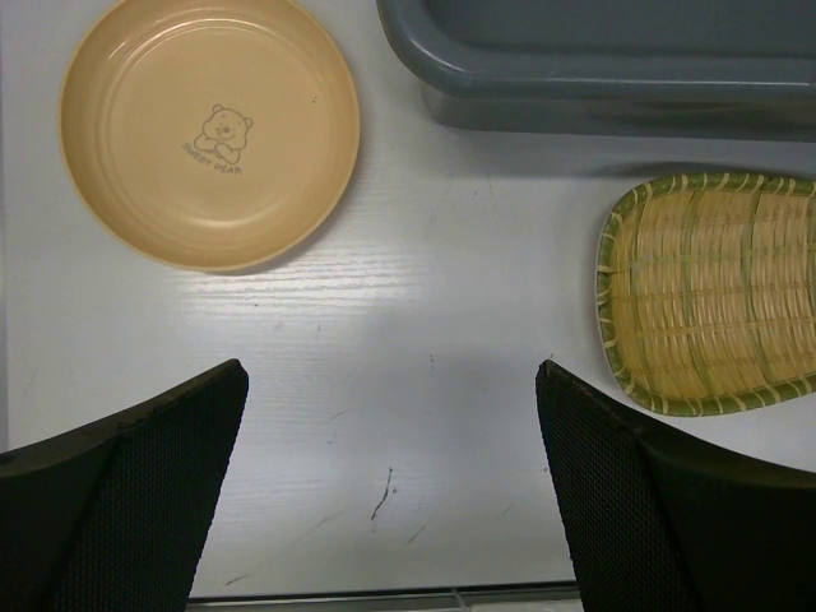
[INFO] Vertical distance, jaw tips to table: 8.3 in
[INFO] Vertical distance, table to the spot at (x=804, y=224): 0.8 in
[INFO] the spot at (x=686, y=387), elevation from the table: 0.9 in
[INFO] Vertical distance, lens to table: 14.1 in
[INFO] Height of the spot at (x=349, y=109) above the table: 0.7 in
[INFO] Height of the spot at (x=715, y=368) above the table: 0.6 in
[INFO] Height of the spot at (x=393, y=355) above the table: 0.0 in
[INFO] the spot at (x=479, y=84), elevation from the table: 5.6 in
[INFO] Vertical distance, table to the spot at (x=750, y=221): 0.6 in
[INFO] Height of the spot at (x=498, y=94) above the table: 5.5 in
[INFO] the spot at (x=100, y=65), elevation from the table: 0.6 in
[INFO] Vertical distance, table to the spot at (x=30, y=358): 0.0 in
